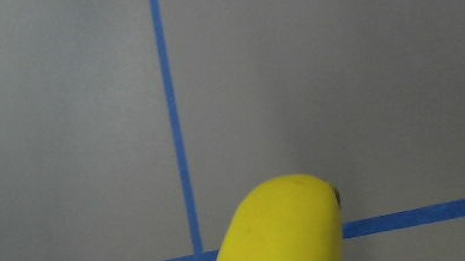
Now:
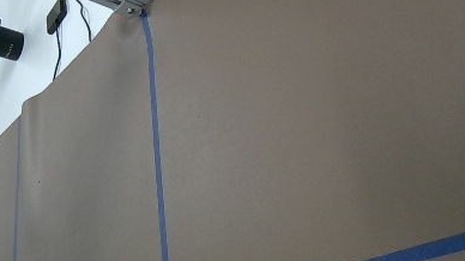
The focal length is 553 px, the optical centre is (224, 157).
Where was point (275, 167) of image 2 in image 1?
[353, 72]
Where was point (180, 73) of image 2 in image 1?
out of view
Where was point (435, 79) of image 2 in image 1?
out of view
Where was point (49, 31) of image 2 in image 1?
out of view
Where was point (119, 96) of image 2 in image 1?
out of view
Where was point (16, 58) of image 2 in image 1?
out of view
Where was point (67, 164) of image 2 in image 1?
[21, 70]
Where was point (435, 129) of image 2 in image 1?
out of view
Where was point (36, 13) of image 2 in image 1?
out of view
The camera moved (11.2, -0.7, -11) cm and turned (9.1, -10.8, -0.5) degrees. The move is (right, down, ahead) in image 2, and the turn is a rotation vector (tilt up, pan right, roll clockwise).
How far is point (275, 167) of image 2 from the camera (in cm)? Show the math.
Same point in image 1: (353, 72)
Lens distortion: small
Corrected for the turn = (353, 72) rotated by (-9.1, 10.8, 0.5) degrees = (468, 160)
Disparity in x = 468 − 275 = 193 px
Pixels from centre = 468 − 224 = 244 px
Depth = (focal length × move right − pixels from centre × move ahead) / disparity = (553 × 11.2 − 244 × (-11)) / 193 = (6193.6 − (-2684)) / 193 = 8877.6 / 193 = 46.0 cm
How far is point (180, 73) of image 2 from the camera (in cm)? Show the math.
Same point in image 1: out of view, so can't triangulate
Depth by eye ≈ 59.2 cm
